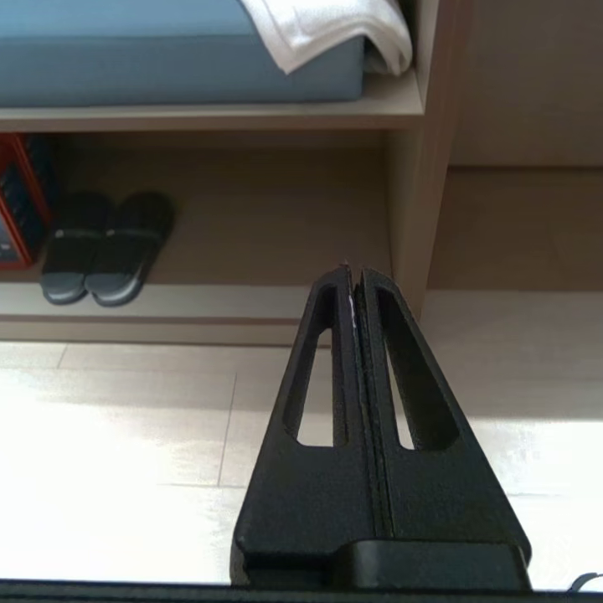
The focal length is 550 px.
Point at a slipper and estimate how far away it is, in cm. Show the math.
Pixel: (141, 220)
Opposite edges: (105, 236), (154, 261)
Span in the image = sqrt((154 - 105)^2 + (261 - 236)^2) = 55 px
Actual span: about 9.9 cm
Distance from the camera = focal length * actual span / span in the image = 550 * 9.9 / 55 = 99.0 cm
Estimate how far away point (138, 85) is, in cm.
62.7
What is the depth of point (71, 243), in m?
0.961
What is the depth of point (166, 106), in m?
0.642
